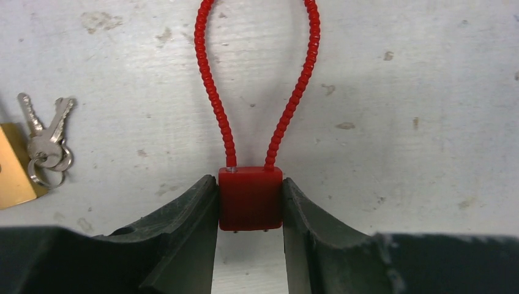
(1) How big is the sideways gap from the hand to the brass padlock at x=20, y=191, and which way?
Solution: 5.2 in left.
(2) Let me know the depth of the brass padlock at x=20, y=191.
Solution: 5.9 in.
